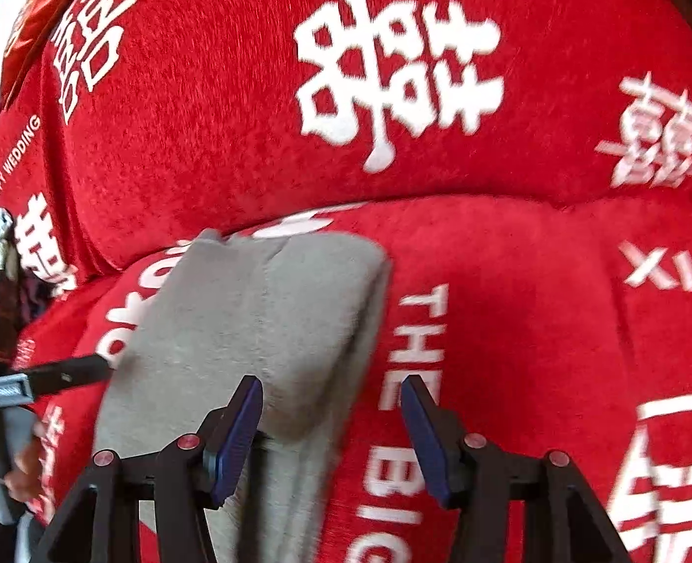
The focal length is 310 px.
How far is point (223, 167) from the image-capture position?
293 millimetres

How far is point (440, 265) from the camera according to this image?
0.247 m

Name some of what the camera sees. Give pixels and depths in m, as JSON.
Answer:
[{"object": "backrest", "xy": [238, 116], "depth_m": 0.253}]

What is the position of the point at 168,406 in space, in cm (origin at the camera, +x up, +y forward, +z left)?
(-8.1, 16.6, 11.8)

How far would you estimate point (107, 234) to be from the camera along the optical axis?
396mm

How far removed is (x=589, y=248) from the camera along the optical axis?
0.241 m

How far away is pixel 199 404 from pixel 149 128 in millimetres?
311

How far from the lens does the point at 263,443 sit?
15.3 centimetres

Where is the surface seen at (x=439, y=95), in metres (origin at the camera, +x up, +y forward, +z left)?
(0.161, 0.218, -0.081)

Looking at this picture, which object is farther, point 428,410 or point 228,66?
point 228,66

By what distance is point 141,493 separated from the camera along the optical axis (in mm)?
54

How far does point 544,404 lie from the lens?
0.491 feet

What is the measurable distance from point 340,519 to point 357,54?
1.106 feet

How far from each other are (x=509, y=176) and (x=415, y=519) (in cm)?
30.6

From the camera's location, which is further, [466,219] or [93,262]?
[93,262]

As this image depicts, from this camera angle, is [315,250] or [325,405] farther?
[315,250]

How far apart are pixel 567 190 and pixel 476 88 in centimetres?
16.3

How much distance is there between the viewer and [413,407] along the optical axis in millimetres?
99
